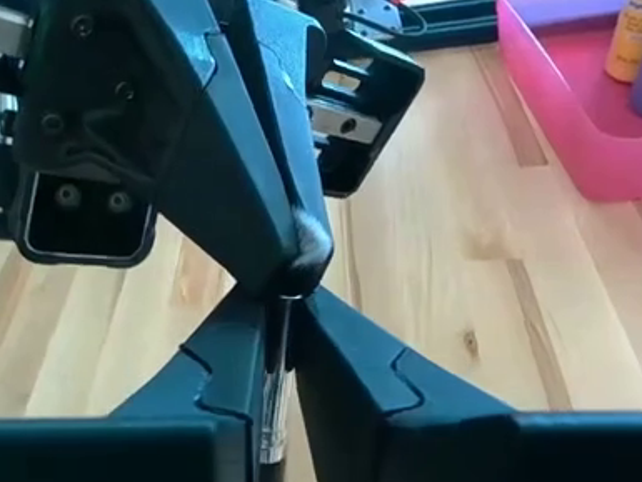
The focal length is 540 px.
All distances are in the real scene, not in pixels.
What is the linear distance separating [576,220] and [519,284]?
0.075 m

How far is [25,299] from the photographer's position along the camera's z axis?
0.428 m

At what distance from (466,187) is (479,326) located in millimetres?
134

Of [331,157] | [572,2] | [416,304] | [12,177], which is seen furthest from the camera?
[572,2]

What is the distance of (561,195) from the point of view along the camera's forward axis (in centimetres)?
45.2

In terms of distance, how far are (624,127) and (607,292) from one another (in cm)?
18.2

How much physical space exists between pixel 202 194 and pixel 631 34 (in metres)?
0.518

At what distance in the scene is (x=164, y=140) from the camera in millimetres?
108

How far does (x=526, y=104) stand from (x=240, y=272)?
19.65 inches

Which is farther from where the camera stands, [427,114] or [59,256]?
[427,114]

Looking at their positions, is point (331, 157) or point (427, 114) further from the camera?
point (427, 114)

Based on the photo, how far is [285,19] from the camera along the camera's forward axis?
0.129m

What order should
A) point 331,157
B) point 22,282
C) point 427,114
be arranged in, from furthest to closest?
point 427,114 > point 22,282 > point 331,157

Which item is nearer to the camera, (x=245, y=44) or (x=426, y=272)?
(x=245, y=44)

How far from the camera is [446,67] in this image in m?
0.589

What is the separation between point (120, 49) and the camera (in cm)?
11.5

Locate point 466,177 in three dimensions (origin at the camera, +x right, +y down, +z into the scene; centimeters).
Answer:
(11.9, -5.4, 47.5)

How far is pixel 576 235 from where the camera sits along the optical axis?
424 millimetres

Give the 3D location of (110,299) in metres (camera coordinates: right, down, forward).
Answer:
(-0.170, 0.047, 0.421)

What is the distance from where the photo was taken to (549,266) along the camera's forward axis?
0.408m

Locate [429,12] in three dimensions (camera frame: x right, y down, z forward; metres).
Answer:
(0.122, -0.262, 0.632)

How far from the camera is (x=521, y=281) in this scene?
40.1 cm

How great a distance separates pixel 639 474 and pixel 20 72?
138 millimetres
